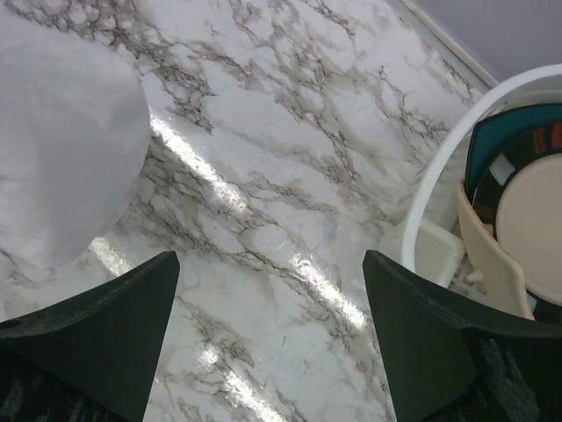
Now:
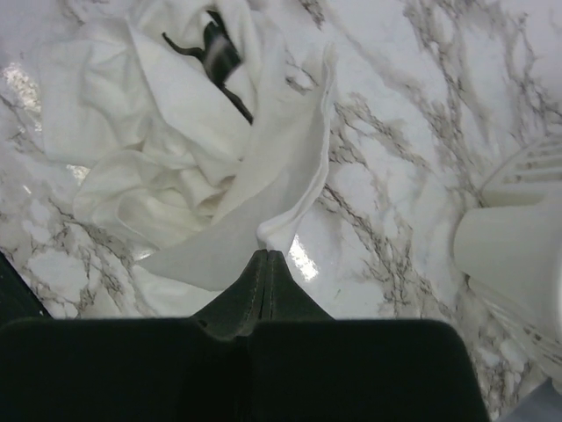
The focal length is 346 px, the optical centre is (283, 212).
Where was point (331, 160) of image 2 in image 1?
[245, 227]
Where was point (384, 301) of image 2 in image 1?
[331, 338]
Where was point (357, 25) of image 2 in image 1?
[240, 122]
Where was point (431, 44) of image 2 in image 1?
[306, 115]
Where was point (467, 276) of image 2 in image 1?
hidden
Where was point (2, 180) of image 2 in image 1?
[5, 308]
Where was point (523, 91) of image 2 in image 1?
[405, 123]
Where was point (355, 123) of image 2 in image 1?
[258, 194]
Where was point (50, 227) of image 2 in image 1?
hidden
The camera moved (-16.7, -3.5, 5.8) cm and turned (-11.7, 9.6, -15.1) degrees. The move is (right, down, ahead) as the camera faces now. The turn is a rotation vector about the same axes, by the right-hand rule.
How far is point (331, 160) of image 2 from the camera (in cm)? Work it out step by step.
In image 1: (245, 227)
Lens distortion: small
With the camera's turn undone = (245, 227) rotated by (11.7, -9.6, 15.1) degrees = (191, 137)
Shift in x = 191 - 331 = -140 px
Pixels from centre = 191 - 283 = -92 px
Depth = (focal length * move right - pixels from centre * move ahead) / shift = (346 * (-16.7) - (-92) * 5.8) / (-140) = (-5778.2 - (-533.6)) / (-140) = -5244.6 / (-140) = 37.5 cm
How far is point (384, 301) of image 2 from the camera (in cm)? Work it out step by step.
In image 1: (331, 338)
Lens distortion: small
With the camera's turn undone = (331, 338) rotated by (11.7, -9.6, 15.1) degrees = (249, 263)
Shift in x = 249 - 384 = -135 px
Pixels from centre = 249 - 283 = -34 px
Depth = (focal length * move right - pixels from centre * move ahead) / shift = (346 * (-16.7) - (-34) * 5.8) / (-135) = (-5778.2 - (-197.2)) / (-135) = -5581 / (-135) = 41.3 cm
